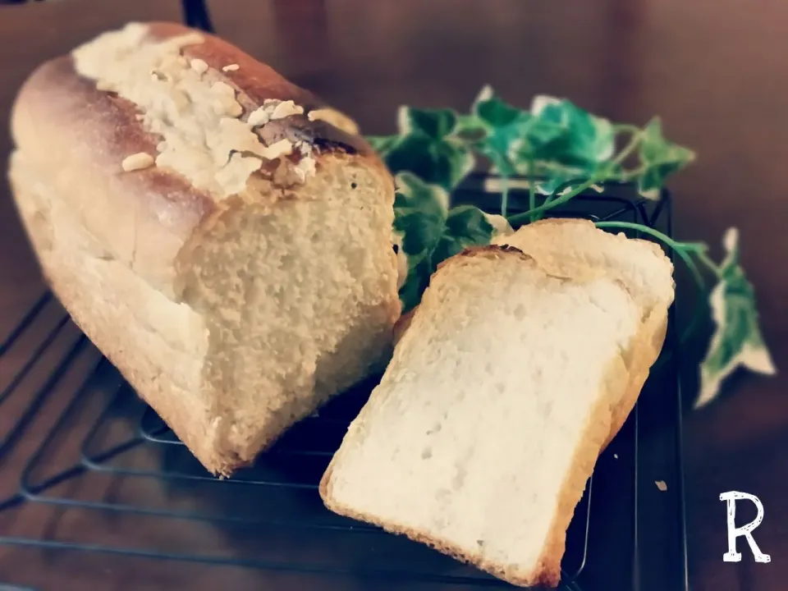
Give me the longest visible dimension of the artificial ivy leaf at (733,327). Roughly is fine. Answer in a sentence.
The estimate for the length of the artificial ivy leaf at (733,327) is 7 centimeters.

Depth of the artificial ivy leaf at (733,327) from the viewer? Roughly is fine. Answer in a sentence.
Relative to the camera, the artificial ivy leaf at (733,327) sits at a depth of 49 centimeters.

